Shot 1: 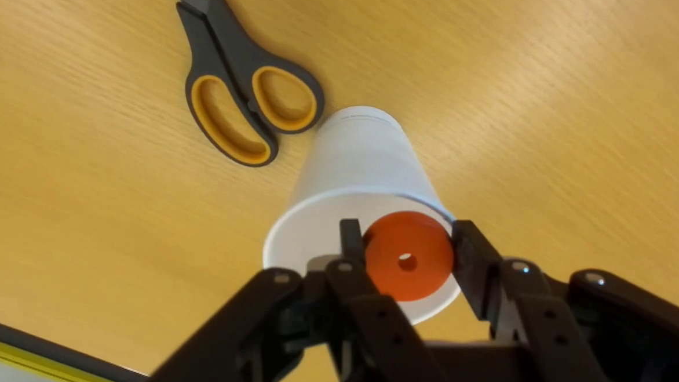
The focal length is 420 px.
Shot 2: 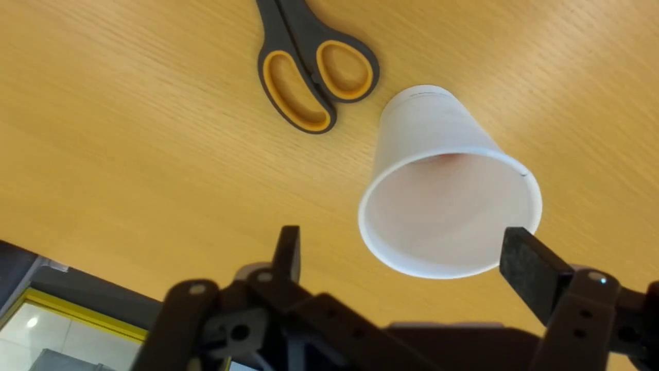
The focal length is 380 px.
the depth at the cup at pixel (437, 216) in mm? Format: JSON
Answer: {"estimate_mm": 238}
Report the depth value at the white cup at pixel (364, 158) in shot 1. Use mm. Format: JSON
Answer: {"estimate_mm": 180}
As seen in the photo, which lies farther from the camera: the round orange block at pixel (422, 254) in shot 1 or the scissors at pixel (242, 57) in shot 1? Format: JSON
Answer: {"estimate": "scissors"}
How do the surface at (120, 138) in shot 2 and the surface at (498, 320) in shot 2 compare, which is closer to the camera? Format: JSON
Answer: {"estimate": "surface at (120, 138) in shot 2"}
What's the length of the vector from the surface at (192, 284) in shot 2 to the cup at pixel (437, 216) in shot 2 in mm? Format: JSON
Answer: {"estimate_mm": 169}
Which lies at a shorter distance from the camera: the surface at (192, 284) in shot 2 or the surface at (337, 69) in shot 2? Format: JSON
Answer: {"estimate": "surface at (192, 284) in shot 2"}
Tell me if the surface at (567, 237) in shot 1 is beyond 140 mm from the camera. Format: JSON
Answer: {"estimate": true}
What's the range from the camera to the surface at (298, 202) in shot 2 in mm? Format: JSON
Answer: {"estimate_mm": 320}
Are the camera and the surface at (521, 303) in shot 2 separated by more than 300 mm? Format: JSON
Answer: {"estimate": true}
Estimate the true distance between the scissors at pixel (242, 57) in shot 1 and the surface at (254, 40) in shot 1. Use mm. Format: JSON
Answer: {"estimate_mm": 12}
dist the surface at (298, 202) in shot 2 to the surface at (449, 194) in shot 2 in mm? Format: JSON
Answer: {"estimate_mm": 127}
